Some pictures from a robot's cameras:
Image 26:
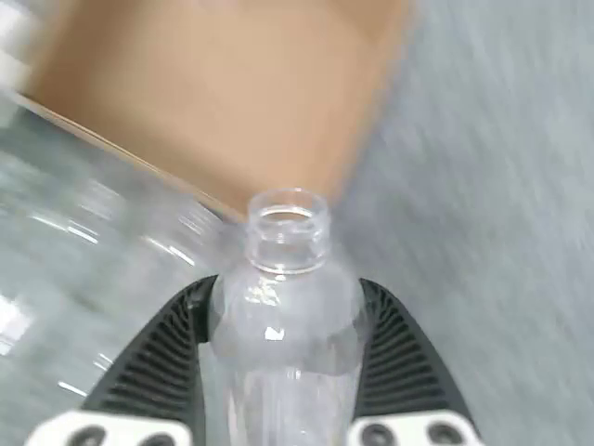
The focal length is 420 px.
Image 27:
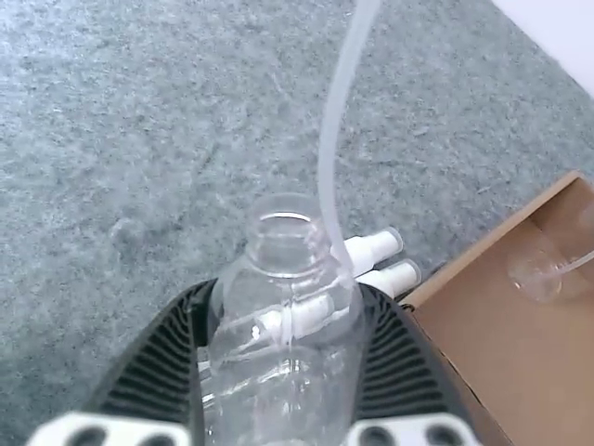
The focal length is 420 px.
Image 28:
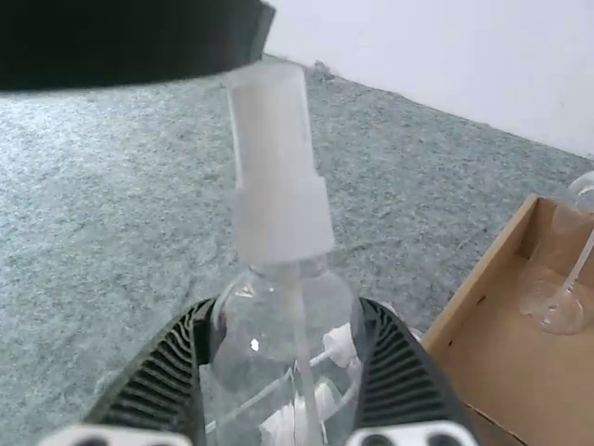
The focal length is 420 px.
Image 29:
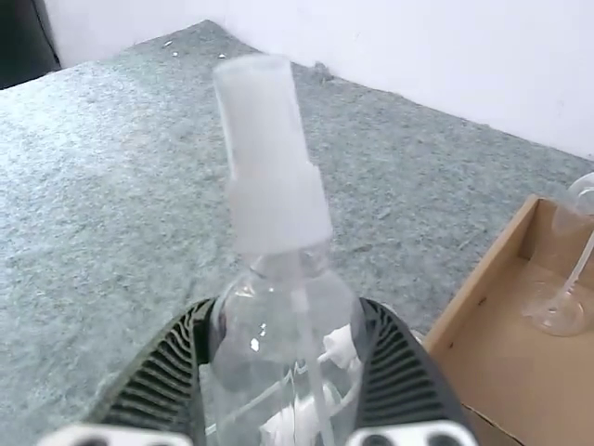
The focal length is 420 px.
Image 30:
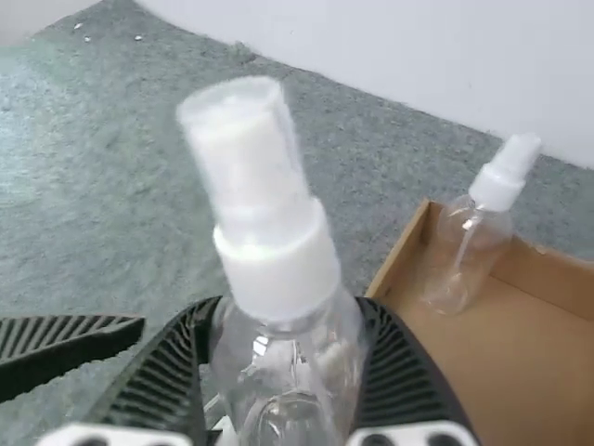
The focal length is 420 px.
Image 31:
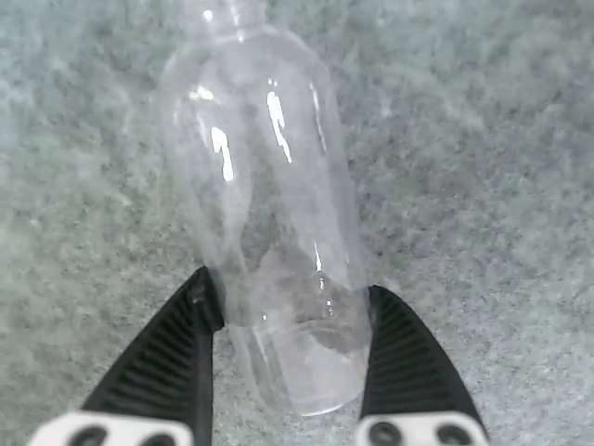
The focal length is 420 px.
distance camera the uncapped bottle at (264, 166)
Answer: It's 11.1 cm away.
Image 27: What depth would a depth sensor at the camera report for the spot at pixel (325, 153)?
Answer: Looks like 28.4 cm.
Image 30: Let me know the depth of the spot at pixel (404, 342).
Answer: It's roughly 10.5 cm from the lens.
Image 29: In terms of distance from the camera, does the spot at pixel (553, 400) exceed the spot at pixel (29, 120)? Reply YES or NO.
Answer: NO
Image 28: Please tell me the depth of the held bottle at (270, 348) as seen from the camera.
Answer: Close to 11.3 cm.
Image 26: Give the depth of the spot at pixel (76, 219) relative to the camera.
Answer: It's roughly 23.4 cm from the lens.
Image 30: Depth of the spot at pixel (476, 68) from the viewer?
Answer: Its depth is about 52.2 cm.
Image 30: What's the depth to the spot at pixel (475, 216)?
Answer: Around 31.1 cm.
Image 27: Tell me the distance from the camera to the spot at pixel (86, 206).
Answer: About 23.9 cm.
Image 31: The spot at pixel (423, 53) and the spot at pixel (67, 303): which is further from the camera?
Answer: I'd go with the spot at pixel (67, 303).
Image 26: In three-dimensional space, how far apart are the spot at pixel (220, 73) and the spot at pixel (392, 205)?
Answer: That's roughly 13.7 cm.
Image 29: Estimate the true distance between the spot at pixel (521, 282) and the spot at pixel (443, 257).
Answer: About 6.8 cm, straight-line.
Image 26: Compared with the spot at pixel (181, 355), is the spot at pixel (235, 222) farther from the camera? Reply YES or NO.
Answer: YES
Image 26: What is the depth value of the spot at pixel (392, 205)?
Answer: Looks like 27.3 cm.
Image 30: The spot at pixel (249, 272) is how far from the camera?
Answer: Estimated at 9.5 cm.
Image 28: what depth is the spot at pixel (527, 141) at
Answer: Approximately 51.1 cm.
